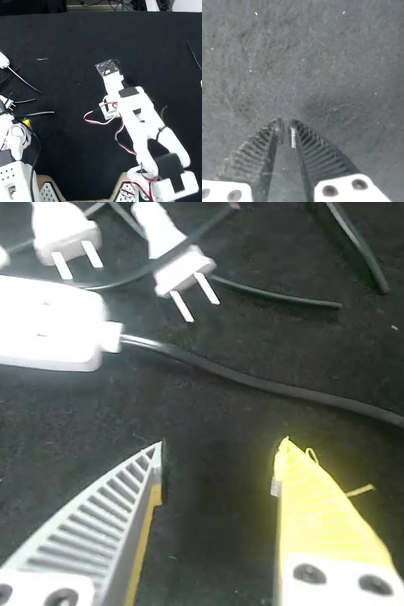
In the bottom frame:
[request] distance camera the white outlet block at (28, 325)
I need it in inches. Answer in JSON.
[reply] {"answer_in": 5.5}
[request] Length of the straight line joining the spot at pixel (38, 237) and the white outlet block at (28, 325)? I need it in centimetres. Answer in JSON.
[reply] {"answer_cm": 4.3}
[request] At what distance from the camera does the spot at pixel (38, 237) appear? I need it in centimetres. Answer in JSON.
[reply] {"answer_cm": 15.6}
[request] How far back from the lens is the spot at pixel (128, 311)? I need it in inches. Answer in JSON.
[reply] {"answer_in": 6.4}
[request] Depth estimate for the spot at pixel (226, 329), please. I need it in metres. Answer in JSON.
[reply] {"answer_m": 0.164}
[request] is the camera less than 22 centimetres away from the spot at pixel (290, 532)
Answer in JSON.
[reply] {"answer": true}
